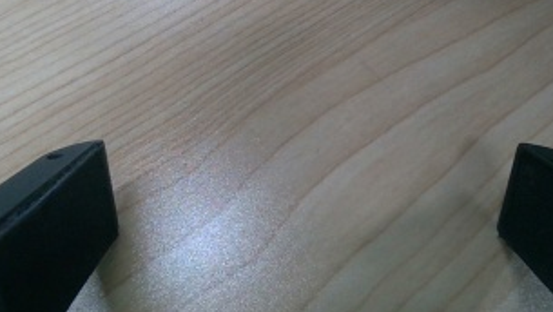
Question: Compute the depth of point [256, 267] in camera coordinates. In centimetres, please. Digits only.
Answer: 9.5

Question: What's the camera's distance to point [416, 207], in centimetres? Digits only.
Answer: 10.0

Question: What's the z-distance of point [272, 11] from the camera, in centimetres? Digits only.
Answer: 12.7

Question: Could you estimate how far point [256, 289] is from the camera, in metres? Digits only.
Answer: 0.092

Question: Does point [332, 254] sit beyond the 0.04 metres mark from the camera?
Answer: yep

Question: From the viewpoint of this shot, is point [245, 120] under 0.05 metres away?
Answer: nope

